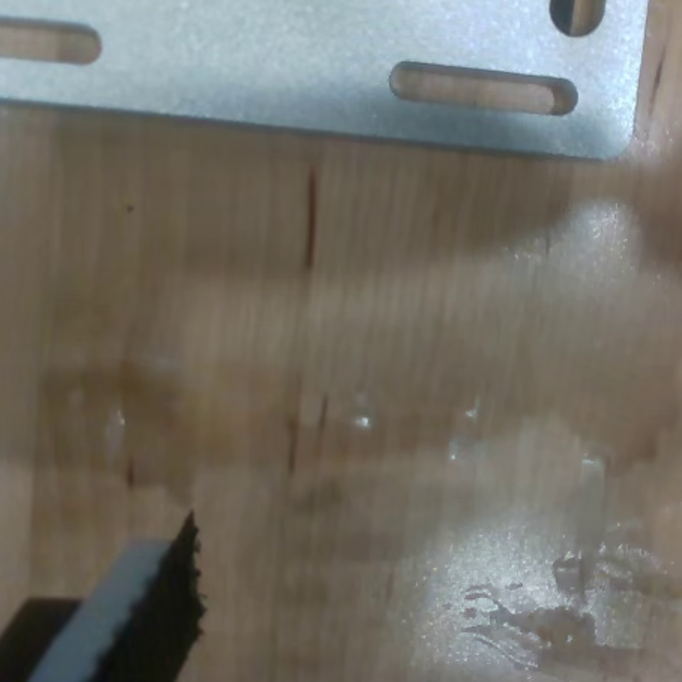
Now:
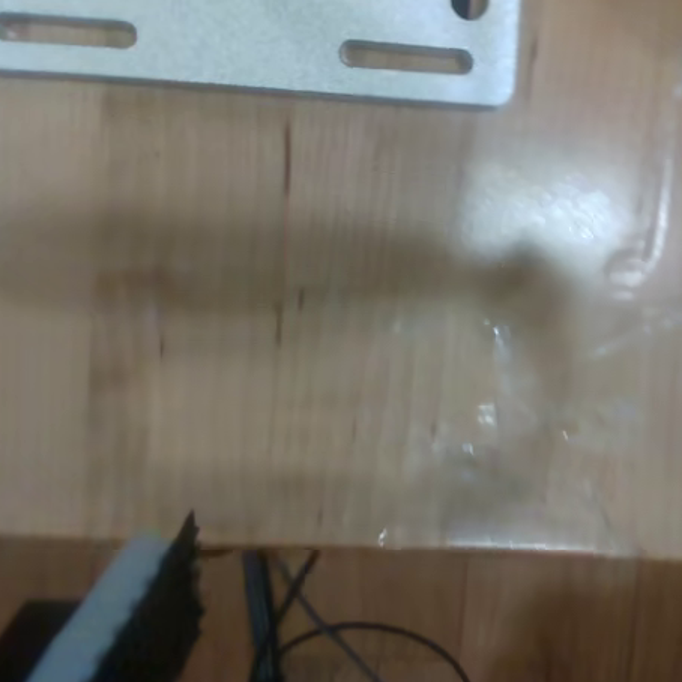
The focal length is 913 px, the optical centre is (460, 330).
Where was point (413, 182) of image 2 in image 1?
[483, 256]
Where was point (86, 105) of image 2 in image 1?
[30, 145]
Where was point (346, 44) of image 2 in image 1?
[399, 67]
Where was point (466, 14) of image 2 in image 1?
[568, 27]
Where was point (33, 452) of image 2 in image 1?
out of view
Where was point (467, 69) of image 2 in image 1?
[569, 107]
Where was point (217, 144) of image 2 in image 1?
[214, 199]
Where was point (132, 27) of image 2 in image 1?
[96, 35]
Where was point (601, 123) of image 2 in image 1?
out of view
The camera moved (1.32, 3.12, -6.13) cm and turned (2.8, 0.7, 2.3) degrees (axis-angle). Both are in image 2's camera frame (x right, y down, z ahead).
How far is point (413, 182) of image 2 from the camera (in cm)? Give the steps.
In image 1: (483, 256)
Lens distortion: small
Without the rotation = (483, 256) rotated by (-2.8, -0.7, -2.3) degrees = (470, 300)
Parallax in y = 300 - 182 = 118 px
Pixels from centre = 300 - 330 = -30 px
Depth = (focal length × move down - pixels from centre × move ahead) / parallax = (913 × 3.12 - (-30) × (-6.13)) / 118 = (2848.56 - 183.9) / 118 = 2664.66 / 118 = 22.6 cm
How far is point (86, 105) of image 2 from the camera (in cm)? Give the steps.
In image 1: (30, 145)
Lens distortion: small
Without the rotation = (30, 145) rotated by (-2.8, -0.7, -2.3) degrees = (14, 208)
Parallax in y = 208 - 105 = 103 px
Pixels from centre = 208 - 330 = -122 px
Depth = (focal length × move down - pixels from centre × move ahead) / parallax = (913 × 3.12 - (-122) × (-6.13)) / 103 = (2848.56 - 747.86) / 103 = 2100.7 / 103 = 20.4 cm
